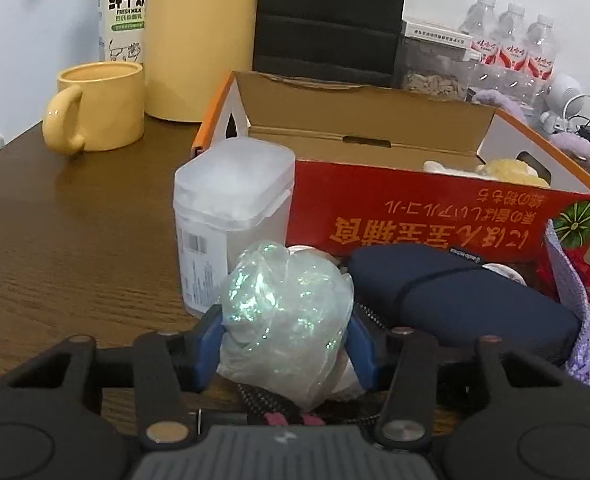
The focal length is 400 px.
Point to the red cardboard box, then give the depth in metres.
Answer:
(425, 226), 0.258 metres

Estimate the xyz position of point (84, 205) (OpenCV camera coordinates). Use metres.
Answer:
(-0.168, -0.026, 0.291)

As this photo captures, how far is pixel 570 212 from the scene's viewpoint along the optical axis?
0.258 m

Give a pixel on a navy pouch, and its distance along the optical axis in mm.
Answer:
(450, 302), 165 mm

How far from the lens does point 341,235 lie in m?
0.259

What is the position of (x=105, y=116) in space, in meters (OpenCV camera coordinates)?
(-0.186, -0.119, 0.353)

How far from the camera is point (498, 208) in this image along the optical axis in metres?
0.252

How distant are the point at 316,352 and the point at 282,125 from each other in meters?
0.357

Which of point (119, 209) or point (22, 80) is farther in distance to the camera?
point (22, 80)

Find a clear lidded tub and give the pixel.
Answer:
(229, 201)

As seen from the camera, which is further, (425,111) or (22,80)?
(22,80)

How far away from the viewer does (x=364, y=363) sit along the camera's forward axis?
109 mm

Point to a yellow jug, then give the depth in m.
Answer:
[209, 10], 0.383 m

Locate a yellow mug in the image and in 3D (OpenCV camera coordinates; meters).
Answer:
(99,113), at (-0.190, -0.121, 0.347)

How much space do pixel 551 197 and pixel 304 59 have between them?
413mm

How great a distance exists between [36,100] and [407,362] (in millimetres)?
893

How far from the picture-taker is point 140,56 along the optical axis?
0.500 metres

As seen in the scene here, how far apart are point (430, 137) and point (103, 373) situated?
17.76 inches

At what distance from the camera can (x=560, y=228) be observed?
267 mm

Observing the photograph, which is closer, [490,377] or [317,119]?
[490,377]

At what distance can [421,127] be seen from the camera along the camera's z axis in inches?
17.68

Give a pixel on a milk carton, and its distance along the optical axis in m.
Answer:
(125, 4), 0.446 m

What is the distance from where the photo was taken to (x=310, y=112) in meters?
0.435
